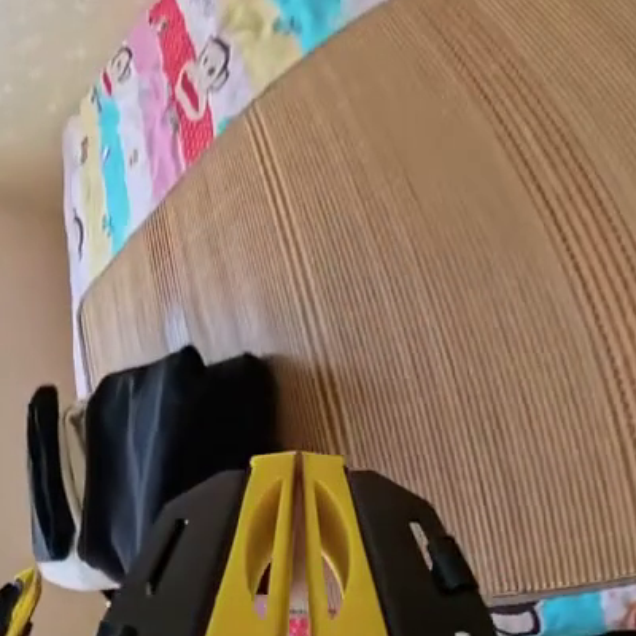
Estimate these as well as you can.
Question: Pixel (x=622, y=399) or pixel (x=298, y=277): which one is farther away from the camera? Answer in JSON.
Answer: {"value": "pixel (x=298, y=277)"}

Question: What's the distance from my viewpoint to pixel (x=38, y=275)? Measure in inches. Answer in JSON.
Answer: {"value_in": 54.1}

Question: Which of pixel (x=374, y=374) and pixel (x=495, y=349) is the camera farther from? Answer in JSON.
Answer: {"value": "pixel (x=374, y=374)"}

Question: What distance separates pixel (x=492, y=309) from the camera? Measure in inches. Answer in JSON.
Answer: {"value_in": 14.5}

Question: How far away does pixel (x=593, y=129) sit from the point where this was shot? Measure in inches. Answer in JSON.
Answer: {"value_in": 13.6}

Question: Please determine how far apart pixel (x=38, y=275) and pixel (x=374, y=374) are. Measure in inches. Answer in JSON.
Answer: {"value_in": 54.9}

